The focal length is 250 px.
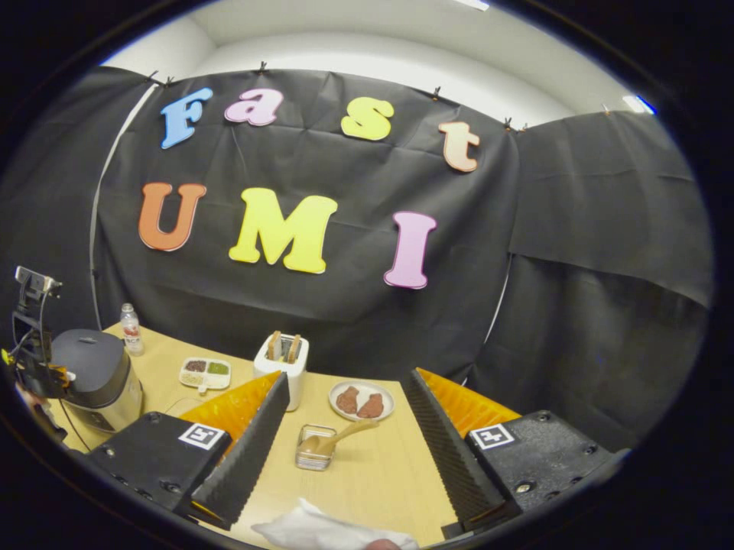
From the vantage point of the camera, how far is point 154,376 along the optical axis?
45.6 cm

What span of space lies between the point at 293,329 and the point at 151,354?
0.545 metres

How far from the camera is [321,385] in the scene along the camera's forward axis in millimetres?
699

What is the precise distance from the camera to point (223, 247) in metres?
0.773

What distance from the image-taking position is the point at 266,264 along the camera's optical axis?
81.5 cm

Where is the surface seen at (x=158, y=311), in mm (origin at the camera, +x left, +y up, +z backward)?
(837, -163, -719)

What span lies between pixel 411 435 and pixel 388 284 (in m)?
0.577

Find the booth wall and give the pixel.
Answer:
(587, 268)

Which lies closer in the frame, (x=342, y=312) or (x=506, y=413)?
(x=506, y=413)

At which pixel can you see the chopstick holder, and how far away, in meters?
[313, 447], 0.359 meters

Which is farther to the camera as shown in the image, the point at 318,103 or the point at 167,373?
the point at 318,103

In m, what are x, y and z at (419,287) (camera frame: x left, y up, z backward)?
(-0.190, -0.051, -0.874)

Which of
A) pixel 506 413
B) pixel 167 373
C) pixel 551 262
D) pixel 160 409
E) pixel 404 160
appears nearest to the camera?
pixel 506 413

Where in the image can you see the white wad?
[319, 531]

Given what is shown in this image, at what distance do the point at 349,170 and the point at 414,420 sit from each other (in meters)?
0.977

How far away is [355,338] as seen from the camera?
0.882 metres

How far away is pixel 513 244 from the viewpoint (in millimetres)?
915

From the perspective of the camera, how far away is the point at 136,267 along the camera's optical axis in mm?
667

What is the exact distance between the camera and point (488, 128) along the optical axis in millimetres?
893

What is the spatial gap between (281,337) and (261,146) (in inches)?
31.04
